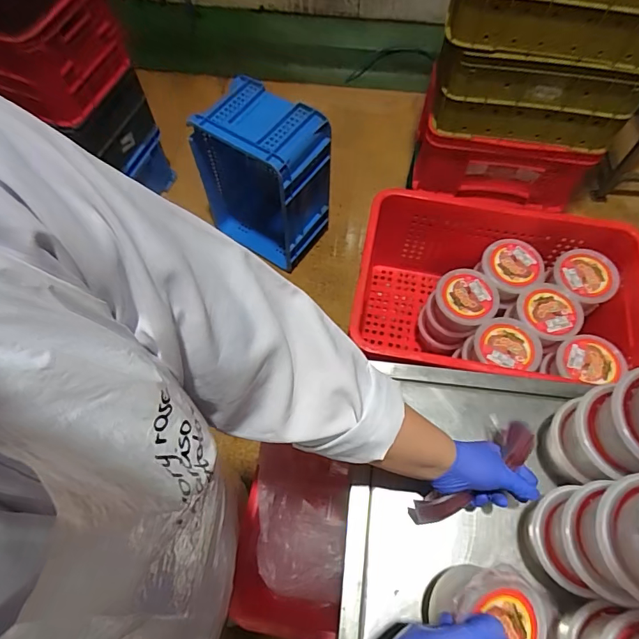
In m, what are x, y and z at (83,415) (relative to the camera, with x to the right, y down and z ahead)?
(-0.105, 0.043, 0.196)

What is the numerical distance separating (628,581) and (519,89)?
114.8cm

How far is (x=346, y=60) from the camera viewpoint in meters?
2.127

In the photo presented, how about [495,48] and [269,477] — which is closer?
[269,477]

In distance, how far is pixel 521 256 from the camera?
0.887 metres

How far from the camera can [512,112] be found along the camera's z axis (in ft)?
4.007

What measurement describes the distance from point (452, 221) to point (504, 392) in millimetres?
391

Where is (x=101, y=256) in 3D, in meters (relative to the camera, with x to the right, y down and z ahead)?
(-0.111, -0.032, 0.229)

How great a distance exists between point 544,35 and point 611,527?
107.5 cm

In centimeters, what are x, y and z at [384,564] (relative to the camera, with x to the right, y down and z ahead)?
(8.5, 31.9, 55.8)

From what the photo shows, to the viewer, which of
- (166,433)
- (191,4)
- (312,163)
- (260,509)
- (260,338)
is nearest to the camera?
(166,433)

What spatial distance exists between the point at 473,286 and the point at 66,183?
764 millimetres

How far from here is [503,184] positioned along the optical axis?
147.4 cm

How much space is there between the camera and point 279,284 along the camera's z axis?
0.369m

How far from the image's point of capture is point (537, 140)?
1.292 m

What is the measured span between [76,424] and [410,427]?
0.341 m

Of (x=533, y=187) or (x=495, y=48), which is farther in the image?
(x=533, y=187)

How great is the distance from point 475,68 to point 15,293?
4.085 ft

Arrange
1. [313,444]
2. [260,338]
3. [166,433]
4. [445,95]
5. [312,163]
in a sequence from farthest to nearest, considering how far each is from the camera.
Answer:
[312,163]
[445,95]
[313,444]
[260,338]
[166,433]

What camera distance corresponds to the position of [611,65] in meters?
1.064

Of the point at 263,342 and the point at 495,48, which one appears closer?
the point at 263,342

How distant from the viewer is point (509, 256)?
0.889 metres

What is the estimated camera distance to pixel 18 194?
19.5 cm
